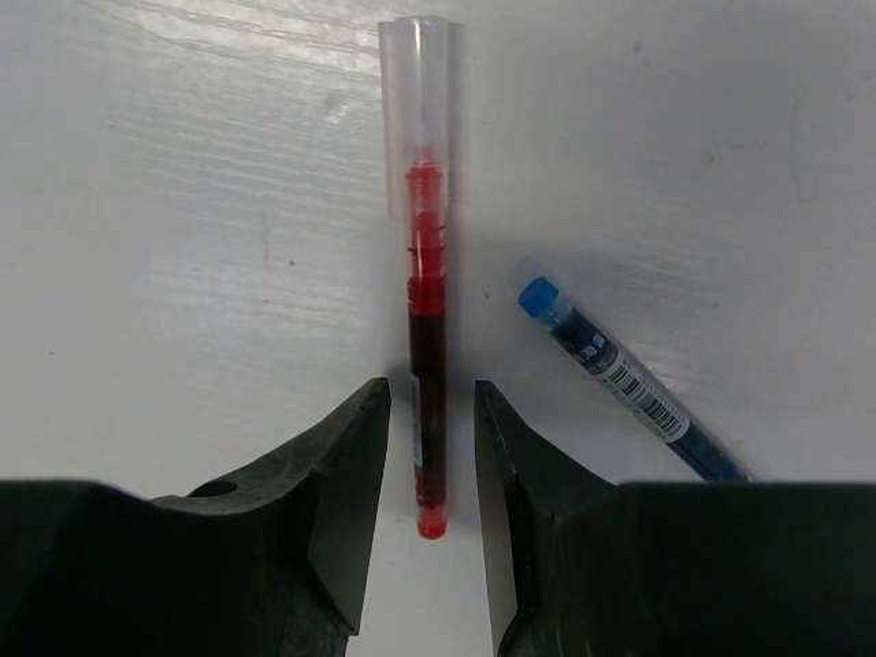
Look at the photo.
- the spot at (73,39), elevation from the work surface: 0 centimeters
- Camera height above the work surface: 13 centimeters
